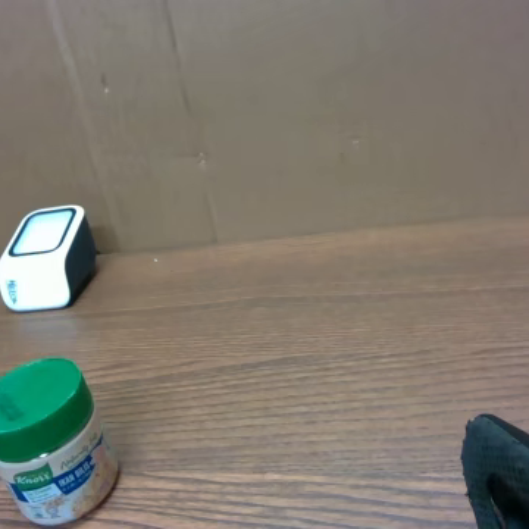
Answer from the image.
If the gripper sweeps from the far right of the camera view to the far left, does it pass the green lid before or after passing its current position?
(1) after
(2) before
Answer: (1) after
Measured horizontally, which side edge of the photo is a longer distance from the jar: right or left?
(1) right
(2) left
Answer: (1) right
